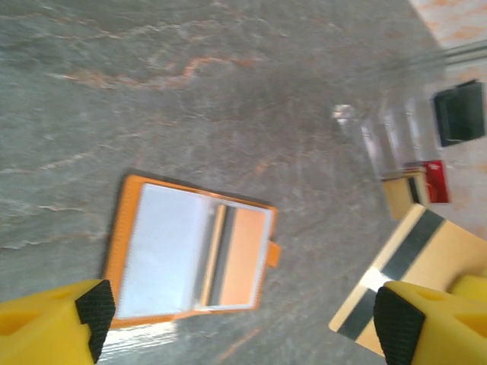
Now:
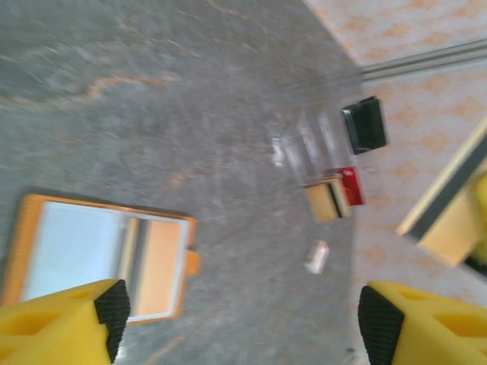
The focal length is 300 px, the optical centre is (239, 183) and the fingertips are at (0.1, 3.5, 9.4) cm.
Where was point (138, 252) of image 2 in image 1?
[224, 240]
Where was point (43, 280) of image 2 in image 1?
[140, 262]
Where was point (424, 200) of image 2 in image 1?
out of view
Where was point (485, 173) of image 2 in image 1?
out of view
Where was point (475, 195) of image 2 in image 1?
out of view
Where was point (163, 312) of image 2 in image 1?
[245, 303]
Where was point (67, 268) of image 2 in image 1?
[161, 251]
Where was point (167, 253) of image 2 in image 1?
[250, 243]
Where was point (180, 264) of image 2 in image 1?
[263, 255]
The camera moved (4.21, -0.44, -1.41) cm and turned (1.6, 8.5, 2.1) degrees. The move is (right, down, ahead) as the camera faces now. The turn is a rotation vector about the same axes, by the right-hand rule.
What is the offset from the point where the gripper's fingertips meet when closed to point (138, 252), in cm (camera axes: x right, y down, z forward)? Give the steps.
Match in image 1: (224, 240)
Lens distortion: small
Corrected for the turn = (224, 240) rotated by (-1.6, -8.5, -2.1) degrees = (181, 251)
Shift in x = 181 - 138 = 43 px
Pixels from centre = 181 - 239 = -58 px
Depth = (focal length * move right - pixels from centre * move ahead) / shift = (300 * 4.21 - (-58) * (-1.41)) / 43 = (1263 - 81.78) / 43 = 1181.22 / 43 = 27.5 cm
Right of the camera = (x - centre x) * depth / focal length = (138 - 239) * 27.5 / 300 = -9.3 cm
Down from the camera = (y - centre y) * depth / focal length = (252 - 183) * 27.5 / 300 = 6.3 cm
Offset = (right, down, depth) - fingertips = (-9.3, 6.3, 27.5) - (0.1, 3.5, 9.4) = (-9.4, 2.8, 18.1) cm
If I closed now, would that point be between the fingertips? no
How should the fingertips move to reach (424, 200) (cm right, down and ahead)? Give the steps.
Match in image 1: out of view, so can't triangulate
Depth: about 17.6 cm
Right of the camera = (x - centre x) * depth / focal length = (424 - 239) * 17.6 / 300 = 10.9 cm
Down from the camera = (y - centre y) * depth / focal length = (200 - 183) * 17.6 / 300 = 1.0 cm
Offset = (right, down, depth) - fingertips = (10.9, 1.0, 17.6) - (0.1, 3.5, 9.4) = (10.8, -2.5, 8.2) cm
If I closed now, would that point be between the fingertips? no
